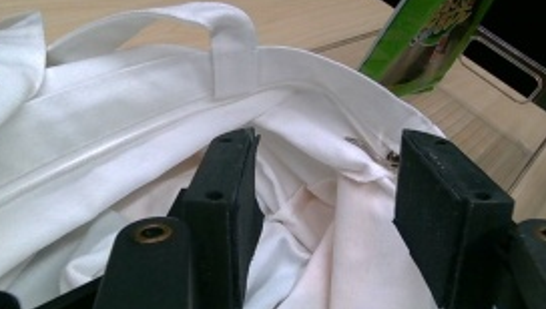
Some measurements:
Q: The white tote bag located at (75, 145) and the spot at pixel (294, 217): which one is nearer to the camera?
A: white tote bag located at (75, 145)
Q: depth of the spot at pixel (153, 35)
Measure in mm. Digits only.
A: 391
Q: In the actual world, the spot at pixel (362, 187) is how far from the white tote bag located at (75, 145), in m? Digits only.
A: 0.142
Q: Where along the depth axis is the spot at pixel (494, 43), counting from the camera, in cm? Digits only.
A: 42.6
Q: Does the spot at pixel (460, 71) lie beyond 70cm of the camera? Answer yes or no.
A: no
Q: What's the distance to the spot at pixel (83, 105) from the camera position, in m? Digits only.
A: 0.196
